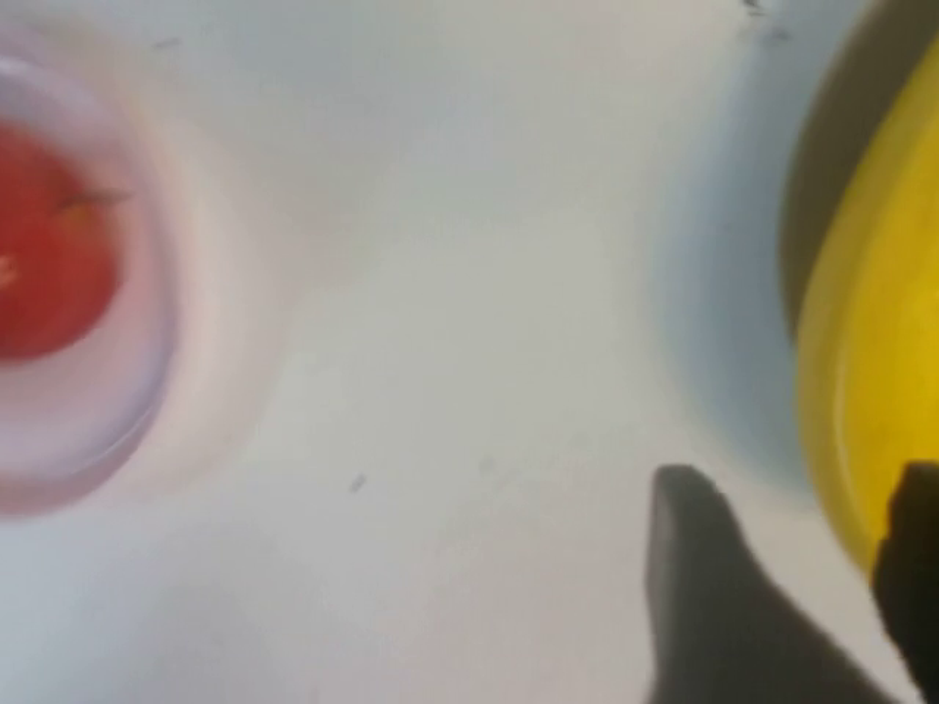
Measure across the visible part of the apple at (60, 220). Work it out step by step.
Real size ≈ 6.6 cm
Edges: (60, 151), (60, 349)
Size in pixels = 349 - 151 = 198 px
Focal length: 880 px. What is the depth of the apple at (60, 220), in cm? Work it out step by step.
Depth = focal length × real size / size in pixels = 880 × 6.6 / 198 = 29.3 cm
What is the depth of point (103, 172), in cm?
29.2
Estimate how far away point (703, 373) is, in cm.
25.5
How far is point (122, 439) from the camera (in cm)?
31.1
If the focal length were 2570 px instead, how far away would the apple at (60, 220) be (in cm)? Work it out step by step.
Depth = focal length × real size / size in pixels = 2570 × 6.6 / 198 = 85.7 cm
